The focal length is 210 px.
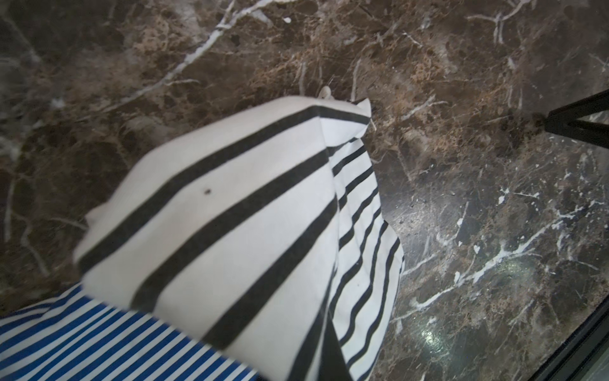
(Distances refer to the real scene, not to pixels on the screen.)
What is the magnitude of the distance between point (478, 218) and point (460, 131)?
9.7cm

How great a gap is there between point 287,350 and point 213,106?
17.5 centimetres

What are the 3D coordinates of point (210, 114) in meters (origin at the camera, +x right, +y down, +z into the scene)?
(-0.077, -0.060, 0.179)

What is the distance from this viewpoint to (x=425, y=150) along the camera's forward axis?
0.227 m

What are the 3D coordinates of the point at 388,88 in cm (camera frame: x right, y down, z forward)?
(8.7, -9.6, 21.4)

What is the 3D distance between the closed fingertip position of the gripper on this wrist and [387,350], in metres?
0.193

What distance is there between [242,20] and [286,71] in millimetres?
52

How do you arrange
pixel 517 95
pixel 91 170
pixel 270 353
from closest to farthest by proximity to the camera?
pixel 270 353
pixel 91 170
pixel 517 95

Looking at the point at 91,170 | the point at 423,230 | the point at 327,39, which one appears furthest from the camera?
the point at 423,230

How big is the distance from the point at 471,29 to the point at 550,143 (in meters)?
0.170

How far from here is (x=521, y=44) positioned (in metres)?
0.250

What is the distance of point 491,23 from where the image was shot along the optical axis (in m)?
0.239

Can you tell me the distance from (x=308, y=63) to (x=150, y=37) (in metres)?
0.128

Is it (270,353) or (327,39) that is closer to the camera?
(270,353)

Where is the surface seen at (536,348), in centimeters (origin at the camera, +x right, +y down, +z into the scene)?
(30.6, 19.3, 27.6)

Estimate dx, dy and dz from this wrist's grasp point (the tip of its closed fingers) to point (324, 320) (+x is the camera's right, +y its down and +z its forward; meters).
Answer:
(0.008, -0.007, -0.019)

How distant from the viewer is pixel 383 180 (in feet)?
0.711

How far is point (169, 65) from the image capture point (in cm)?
17.1

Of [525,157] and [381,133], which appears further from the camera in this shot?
[525,157]

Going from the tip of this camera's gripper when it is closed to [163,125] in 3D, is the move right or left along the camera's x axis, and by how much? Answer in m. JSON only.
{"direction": "left", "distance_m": 0.112}

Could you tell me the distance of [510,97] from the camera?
249mm

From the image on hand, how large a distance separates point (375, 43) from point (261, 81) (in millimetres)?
120

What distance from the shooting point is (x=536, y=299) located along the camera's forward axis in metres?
0.272

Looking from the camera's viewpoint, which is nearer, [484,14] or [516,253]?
[484,14]

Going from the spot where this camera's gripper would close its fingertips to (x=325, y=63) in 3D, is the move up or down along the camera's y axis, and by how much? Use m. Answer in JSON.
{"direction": "up", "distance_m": 0.161}

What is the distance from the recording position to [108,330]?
0.529ft

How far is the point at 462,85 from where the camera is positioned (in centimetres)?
23.4
